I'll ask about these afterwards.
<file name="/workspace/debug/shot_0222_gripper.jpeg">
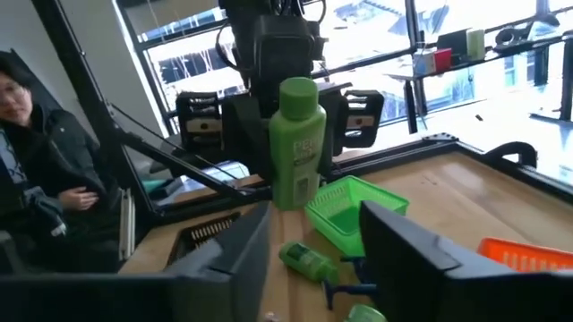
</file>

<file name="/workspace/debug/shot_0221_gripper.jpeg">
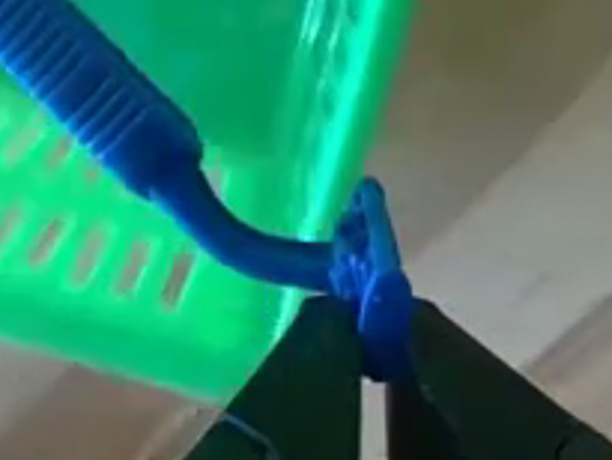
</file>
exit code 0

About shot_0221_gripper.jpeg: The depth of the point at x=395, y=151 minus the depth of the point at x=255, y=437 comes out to 10.2 cm.
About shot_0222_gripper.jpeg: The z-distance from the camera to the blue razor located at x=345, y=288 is 33.4 cm.
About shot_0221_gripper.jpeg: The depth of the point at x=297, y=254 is 10.4 cm.
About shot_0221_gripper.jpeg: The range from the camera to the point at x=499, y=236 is 18.0 cm.
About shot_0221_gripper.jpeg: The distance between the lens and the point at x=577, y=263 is 18.1 cm.
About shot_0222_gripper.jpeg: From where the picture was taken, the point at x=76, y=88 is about 55.0 cm away.
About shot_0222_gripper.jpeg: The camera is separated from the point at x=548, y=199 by 41.7 cm.
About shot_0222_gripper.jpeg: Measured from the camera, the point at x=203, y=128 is 25.3 cm away.
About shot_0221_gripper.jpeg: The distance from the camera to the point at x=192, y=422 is 20.1 cm.
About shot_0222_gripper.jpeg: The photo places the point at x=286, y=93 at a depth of 16.3 cm.
